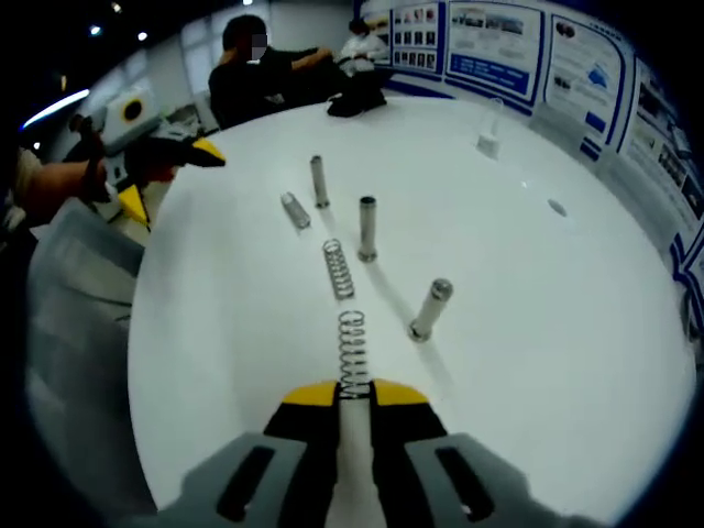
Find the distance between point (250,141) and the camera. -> 408 mm
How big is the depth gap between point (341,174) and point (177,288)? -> 103 mm
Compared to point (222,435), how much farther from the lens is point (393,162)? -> 197 mm
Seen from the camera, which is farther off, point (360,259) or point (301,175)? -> point (301,175)
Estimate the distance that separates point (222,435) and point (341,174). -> 305 mm
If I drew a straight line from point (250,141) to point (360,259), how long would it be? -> 418 mm
